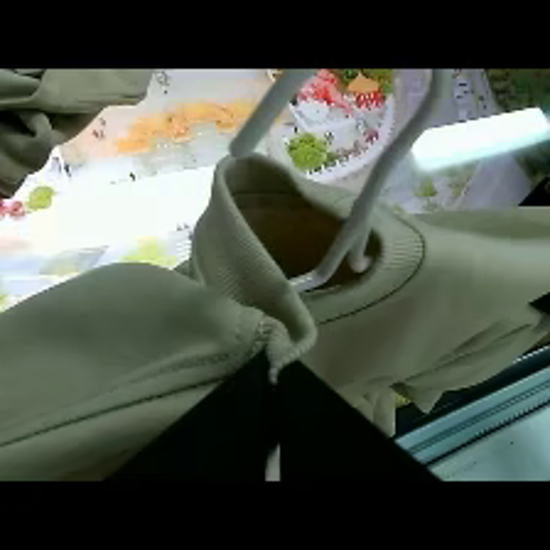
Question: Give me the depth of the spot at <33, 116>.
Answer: Depth: 55.4 centimetres.

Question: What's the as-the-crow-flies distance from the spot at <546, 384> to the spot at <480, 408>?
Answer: They're about 10.3 centimetres apart.

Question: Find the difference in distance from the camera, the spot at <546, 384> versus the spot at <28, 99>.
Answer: The spot at <546, 384> sits 17.5 centimetres further back.

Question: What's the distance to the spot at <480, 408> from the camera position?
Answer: The depth is 69.3 centimetres.

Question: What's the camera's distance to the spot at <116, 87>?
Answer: Depth: 62.1 centimetres.

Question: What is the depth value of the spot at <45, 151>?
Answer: It's 55.3 centimetres away.

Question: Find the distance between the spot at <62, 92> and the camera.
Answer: The camera is 57.5 centimetres from the spot at <62, 92>.

